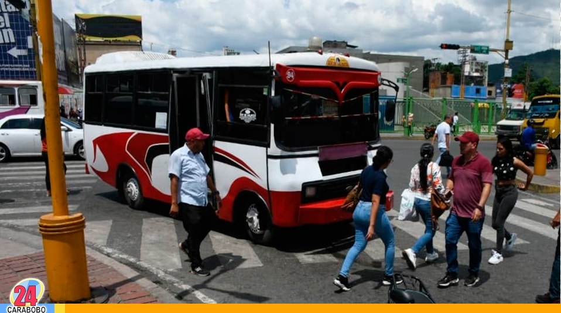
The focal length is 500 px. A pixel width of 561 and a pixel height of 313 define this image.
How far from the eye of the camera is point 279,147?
691 centimetres

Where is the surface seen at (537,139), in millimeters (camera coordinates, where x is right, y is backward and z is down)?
(12976, -25484, -873)

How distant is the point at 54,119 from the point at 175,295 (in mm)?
2245

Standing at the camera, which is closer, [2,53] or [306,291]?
[306,291]

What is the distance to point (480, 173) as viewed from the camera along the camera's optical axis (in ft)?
18.6

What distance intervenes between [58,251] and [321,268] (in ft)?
10.6

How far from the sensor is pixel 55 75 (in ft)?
15.4

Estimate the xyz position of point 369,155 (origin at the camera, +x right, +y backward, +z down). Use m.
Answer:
(1.41, -7.99, -0.02)

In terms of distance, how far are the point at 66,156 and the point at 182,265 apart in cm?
1346

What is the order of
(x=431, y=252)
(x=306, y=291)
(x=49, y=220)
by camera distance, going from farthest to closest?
(x=431, y=252)
(x=306, y=291)
(x=49, y=220)

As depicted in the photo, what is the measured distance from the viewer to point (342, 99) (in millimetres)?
7543

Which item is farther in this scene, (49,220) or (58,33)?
(58,33)

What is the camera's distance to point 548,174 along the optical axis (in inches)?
609

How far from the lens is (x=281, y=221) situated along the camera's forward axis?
697 centimetres

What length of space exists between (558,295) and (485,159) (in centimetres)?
158

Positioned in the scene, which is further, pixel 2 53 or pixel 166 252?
pixel 2 53

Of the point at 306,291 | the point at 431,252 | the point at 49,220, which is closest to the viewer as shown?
the point at 49,220

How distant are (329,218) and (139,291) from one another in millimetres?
2879

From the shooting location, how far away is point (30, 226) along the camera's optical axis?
8570mm

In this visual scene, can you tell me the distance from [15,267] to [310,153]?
400 centimetres

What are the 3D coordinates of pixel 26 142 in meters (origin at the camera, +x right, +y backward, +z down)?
(-8.93, -17.70, -0.48)

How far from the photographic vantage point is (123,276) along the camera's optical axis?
5.80m

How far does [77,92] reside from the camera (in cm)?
3862
